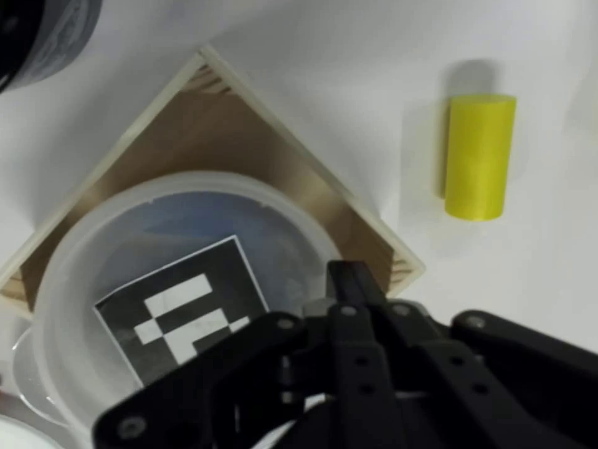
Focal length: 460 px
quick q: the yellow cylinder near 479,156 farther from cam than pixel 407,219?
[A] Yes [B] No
[B]
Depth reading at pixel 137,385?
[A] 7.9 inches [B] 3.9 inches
[A]
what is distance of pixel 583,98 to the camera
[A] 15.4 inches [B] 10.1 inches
[B]
